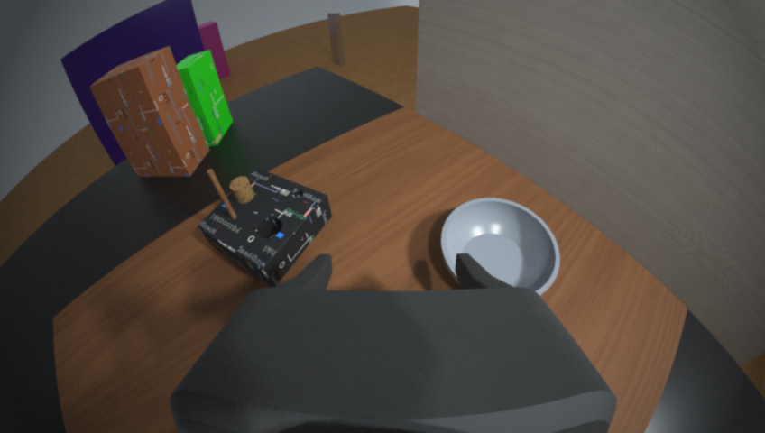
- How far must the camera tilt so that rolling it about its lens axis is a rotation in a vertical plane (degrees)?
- 49 degrees
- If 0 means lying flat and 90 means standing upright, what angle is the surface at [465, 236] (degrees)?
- 35 degrees
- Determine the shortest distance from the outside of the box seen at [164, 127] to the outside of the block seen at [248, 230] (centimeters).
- 11.1 cm
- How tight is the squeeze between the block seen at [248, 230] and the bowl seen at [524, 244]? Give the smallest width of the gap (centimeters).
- 9.4 cm
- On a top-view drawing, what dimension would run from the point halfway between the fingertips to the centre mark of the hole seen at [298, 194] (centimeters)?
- 11.1 cm
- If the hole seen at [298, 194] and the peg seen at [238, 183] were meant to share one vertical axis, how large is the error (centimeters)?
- 4.9 cm
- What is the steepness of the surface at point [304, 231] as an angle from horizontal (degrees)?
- 90 degrees
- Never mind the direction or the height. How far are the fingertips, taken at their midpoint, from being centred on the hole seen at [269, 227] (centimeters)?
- 10.3 cm
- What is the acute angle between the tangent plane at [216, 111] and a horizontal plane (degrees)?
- 90 degrees
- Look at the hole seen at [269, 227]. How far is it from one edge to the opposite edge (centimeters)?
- 2.1 cm
